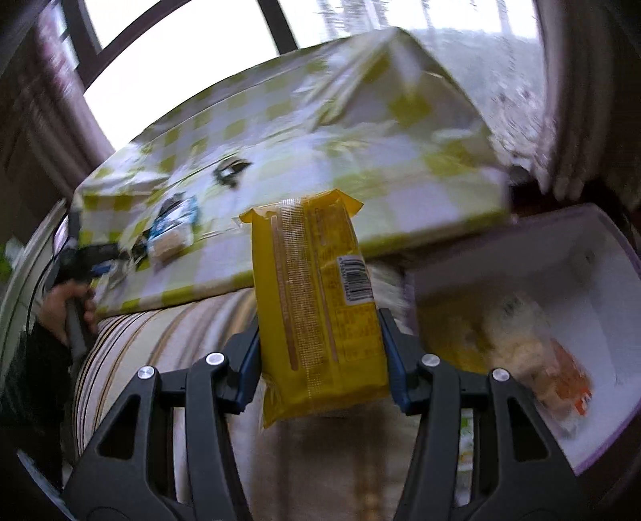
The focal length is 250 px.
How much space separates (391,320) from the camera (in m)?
0.101

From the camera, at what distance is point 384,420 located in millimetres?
102

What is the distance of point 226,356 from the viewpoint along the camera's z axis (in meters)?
0.078

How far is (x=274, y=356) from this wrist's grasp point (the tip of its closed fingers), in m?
0.045

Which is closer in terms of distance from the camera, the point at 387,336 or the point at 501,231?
the point at 387,336

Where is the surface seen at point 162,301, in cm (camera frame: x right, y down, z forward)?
(-19.8, 6.3, 25.2)

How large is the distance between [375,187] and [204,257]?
0.703 feet

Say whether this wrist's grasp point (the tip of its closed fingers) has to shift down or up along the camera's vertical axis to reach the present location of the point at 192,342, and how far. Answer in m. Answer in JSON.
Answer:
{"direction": "down", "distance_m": 0.035}

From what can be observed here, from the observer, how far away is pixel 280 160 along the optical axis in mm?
371

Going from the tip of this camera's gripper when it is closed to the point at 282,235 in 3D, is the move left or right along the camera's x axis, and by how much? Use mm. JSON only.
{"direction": "left", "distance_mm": 20}

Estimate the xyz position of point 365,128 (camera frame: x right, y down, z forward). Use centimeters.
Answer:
(6.3, -18.3, 33.6)

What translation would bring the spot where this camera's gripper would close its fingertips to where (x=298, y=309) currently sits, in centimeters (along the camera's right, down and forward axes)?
(-1.1, -1.2, -3.2)

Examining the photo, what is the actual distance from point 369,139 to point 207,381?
0.342 meters

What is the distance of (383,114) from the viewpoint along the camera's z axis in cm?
31.8

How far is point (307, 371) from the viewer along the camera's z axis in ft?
0.286

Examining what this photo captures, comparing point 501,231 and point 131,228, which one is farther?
point 131,228

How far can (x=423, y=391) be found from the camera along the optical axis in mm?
66

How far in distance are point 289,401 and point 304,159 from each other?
1.080 feet

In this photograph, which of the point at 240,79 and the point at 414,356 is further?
the point at 240,79

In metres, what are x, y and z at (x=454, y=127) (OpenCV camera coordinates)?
(0.160, -0.151, 0.246)

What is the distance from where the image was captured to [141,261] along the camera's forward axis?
12.95 inches

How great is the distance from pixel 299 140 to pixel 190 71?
2.159 feet

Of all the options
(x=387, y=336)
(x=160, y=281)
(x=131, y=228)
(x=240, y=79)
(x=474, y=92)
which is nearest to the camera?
(x=387, y=336)

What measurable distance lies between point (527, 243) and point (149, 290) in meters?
0.479

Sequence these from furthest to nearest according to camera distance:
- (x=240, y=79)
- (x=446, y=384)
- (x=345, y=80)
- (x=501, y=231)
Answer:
(x=240, y=79)
(x=345, y=80)
(x=501, y=231)
(x=446, y=384)

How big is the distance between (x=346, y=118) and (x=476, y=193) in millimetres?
249

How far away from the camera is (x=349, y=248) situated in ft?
0.358
